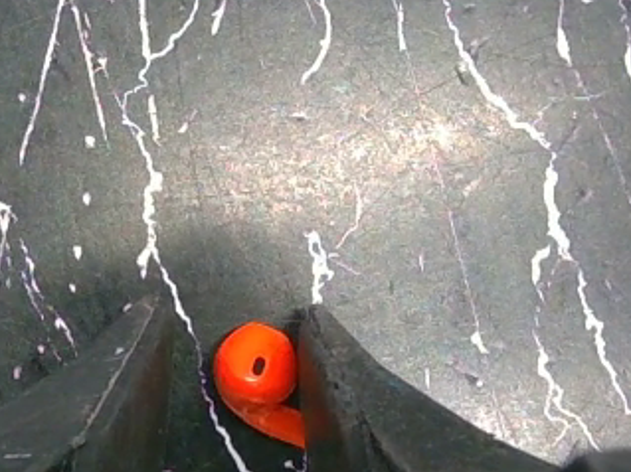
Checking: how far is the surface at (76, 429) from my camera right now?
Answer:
Approx. 0.084 meters
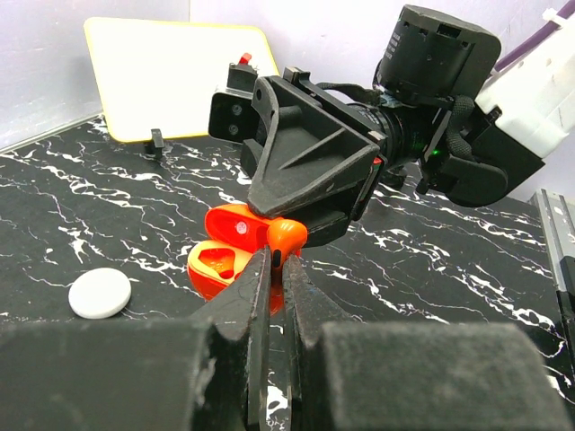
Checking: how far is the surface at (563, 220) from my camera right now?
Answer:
Approx. 0.554 meters
